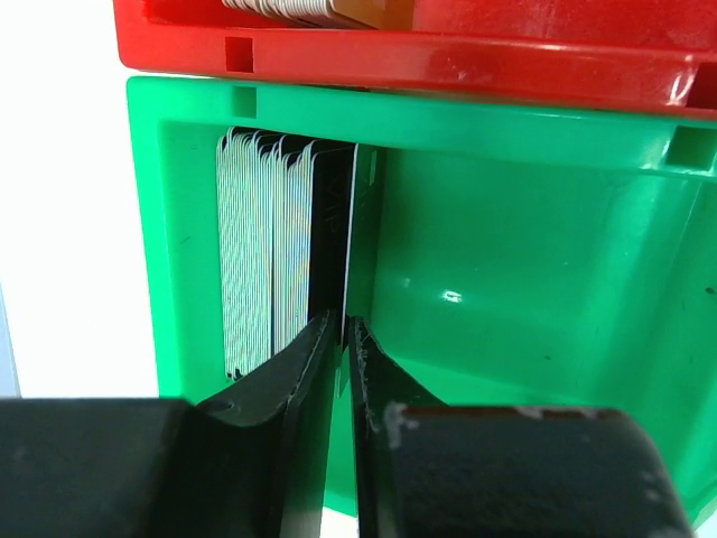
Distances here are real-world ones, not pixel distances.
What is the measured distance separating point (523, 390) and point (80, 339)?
0.268 m

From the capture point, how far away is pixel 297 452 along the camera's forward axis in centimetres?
7.9

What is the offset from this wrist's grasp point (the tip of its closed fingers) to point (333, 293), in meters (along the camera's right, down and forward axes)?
(-0.003, -0.010, 0.006)

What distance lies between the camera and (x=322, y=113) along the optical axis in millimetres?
97

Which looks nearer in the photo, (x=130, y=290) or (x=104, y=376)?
(x=130, y=290)

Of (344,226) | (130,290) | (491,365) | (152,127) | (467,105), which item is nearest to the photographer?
(467,105)

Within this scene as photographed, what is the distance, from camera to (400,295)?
190mm

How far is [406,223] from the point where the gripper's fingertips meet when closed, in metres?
0.053

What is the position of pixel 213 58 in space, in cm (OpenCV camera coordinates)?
(-3.2, -4.9, 9.9)

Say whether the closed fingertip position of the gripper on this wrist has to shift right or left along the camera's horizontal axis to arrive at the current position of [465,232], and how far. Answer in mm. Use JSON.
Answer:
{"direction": "right", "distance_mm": 47}

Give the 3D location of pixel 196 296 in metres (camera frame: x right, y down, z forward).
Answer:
(-0.053, 0.007, 0.145)

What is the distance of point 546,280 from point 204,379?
0.434ft

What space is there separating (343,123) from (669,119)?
0.202ft

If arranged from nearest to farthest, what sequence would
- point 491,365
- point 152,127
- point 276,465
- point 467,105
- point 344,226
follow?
point 276,465
point 467,105
point 152,127
point 344,226
point 491,365

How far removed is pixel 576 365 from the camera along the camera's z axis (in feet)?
0.576

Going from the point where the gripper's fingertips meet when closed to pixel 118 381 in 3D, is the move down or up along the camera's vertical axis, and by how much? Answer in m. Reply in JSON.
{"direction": "down", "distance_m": 0.053}

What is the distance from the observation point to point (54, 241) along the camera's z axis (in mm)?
258

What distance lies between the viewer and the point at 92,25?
0.652ft

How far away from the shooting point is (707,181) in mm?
79

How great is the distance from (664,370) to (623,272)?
35mm

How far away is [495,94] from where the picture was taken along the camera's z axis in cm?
8.3

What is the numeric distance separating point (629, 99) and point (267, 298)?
11.2 cm

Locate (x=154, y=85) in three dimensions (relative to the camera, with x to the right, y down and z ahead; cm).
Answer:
(-5.0, -4.7, 10.9)

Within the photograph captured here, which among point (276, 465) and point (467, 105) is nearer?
point (276, 465)

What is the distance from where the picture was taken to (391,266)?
0.613 feet

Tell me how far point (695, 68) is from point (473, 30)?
88 mm

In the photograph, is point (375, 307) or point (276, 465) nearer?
point (276, 465)
